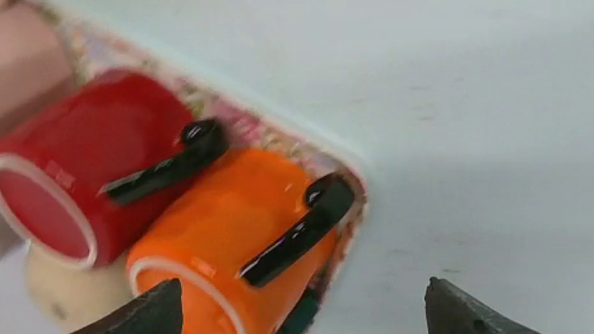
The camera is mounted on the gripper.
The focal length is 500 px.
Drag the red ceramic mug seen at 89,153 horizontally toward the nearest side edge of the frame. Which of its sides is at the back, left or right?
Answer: right
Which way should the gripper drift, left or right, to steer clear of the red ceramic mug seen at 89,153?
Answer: right
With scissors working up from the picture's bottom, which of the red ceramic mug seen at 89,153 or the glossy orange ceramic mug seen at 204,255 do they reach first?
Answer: the glossy orange ceramic mug
